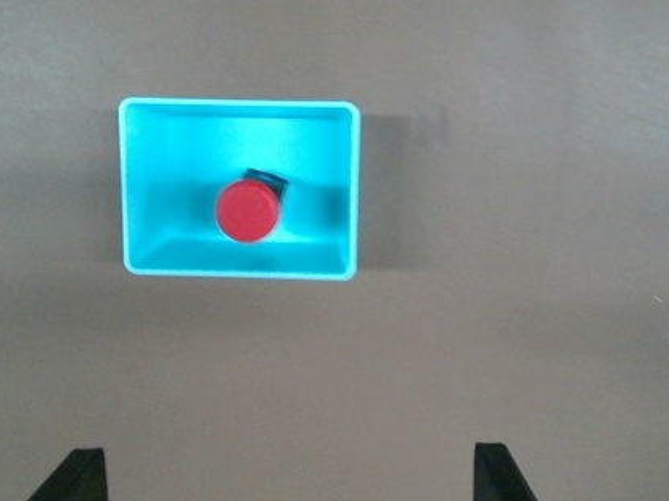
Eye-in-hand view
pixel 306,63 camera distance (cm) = 43.0
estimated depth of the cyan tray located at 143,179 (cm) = 39.9
